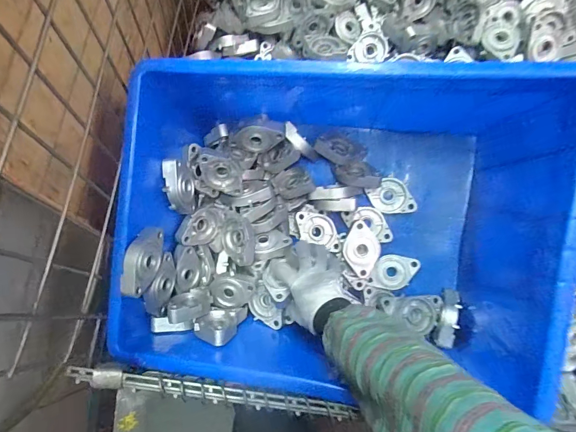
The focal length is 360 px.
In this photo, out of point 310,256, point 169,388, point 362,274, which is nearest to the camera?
point 169,388

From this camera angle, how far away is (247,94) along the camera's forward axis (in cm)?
60.8

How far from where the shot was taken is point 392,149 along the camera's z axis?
2.208 feet

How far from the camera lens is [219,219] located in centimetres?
62.5

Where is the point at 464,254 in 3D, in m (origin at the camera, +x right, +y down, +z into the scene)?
(0.307, 0.068, 0.659)

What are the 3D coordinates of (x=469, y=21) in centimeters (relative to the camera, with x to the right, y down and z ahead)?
(34.1, -36.7, 71.2)

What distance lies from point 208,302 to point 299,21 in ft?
2.00

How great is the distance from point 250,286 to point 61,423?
372mm

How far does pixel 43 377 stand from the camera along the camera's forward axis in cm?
46.8

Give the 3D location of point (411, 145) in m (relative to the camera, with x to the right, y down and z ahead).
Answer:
(0.221, -0.127, 0.670)

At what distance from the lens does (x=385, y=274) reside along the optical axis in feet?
2.19

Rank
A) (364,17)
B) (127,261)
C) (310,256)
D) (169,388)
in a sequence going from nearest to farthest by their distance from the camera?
(169,388), (127,261), (310,256), (364,17)

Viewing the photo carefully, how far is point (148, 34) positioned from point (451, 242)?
0.61m

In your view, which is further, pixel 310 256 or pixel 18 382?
pixel 310 256

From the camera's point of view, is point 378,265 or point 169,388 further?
point 378,265

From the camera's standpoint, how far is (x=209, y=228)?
621 mm

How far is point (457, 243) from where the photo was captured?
66.8 cm

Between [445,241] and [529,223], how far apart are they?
208mm

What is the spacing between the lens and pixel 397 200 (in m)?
0.67

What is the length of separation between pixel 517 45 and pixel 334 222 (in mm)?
470

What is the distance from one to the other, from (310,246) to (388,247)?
188 millimetres

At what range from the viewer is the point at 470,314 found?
0.62 metres

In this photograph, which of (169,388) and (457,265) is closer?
(169,388)
